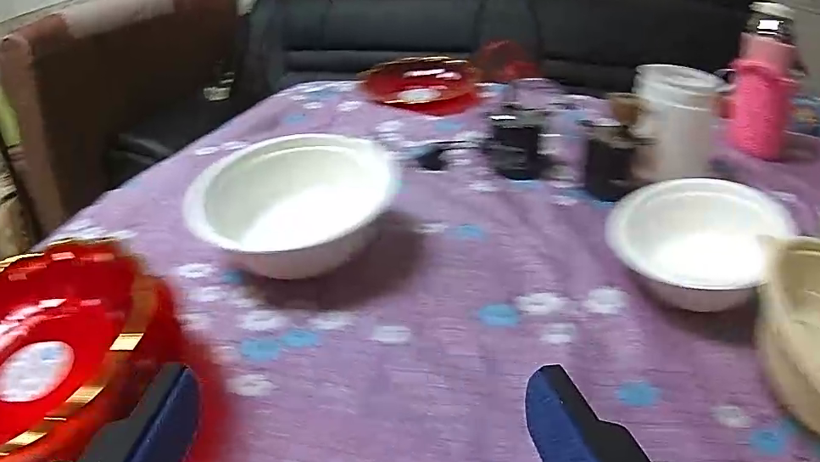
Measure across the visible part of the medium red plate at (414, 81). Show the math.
True size ≈ 16.0 cm
Edges: (362, 86), (476, 80)
Size in the image = √((476 − 362)² + (86 − 80)²) = 114 px
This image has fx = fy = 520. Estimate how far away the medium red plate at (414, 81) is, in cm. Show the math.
Distance from the camera = focal length × true size / size in the image = 520 × 16.0 / 114 = 73.0 cm
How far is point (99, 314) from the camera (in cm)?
25.9
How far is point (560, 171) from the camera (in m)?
0.486
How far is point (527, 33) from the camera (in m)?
1.385
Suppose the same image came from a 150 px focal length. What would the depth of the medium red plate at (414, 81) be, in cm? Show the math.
Distance from the camera = focal length × true size / size in the image = 150 × 16.0 / 114 = 21.1 cm
